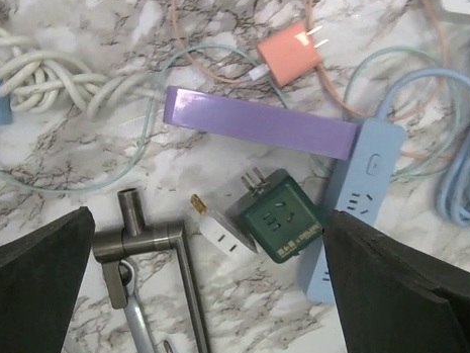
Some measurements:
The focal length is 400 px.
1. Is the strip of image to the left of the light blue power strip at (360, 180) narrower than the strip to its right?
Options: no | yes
no
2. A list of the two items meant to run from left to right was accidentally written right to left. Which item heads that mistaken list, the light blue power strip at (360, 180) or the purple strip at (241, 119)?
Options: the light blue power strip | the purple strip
the light blue power strip
